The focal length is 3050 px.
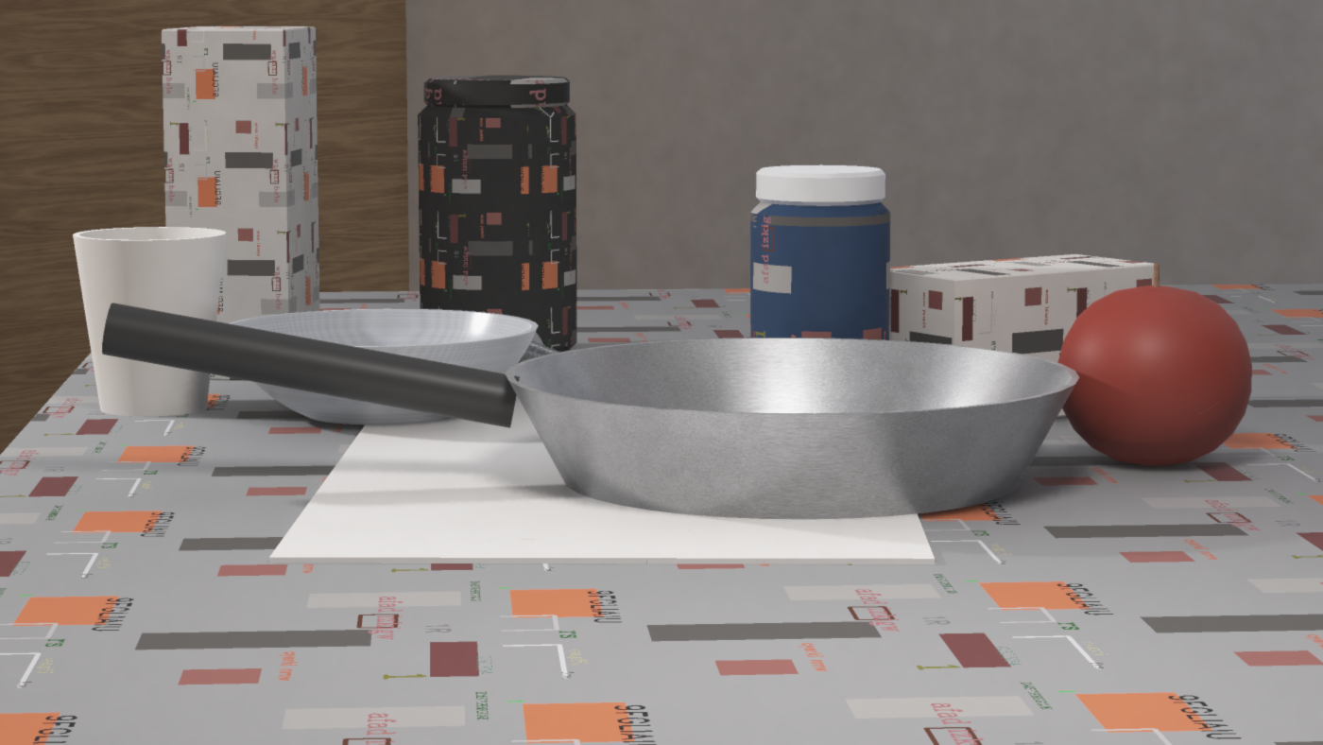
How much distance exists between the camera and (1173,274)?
4.615 m

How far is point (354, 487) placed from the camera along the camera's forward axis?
1.266m

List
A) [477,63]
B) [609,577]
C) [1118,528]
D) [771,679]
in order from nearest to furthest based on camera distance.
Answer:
1. [771,679]
2. [609,577]
3. [1118,528]
4. [477,63]

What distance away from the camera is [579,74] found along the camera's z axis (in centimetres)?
533.5

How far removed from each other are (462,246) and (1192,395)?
49.6 centimetres

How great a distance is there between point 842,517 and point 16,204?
3.926 m

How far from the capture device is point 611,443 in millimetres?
1203

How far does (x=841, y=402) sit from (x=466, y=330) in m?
0.231

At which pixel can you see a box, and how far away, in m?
(246, 159), 1.587 m

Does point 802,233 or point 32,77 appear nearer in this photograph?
point 802,233

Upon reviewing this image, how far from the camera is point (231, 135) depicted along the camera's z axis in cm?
158.6

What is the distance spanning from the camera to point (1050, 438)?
1409 mm

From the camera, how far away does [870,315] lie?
141.8 cm

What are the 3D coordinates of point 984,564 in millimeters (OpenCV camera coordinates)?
(118, 70, 1114)

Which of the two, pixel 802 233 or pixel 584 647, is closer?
pixel 584 647

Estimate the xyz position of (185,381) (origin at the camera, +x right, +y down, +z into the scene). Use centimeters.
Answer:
(-23.1, 0.4, 148.1)

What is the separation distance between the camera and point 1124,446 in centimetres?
131.0

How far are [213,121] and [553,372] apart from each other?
341mm
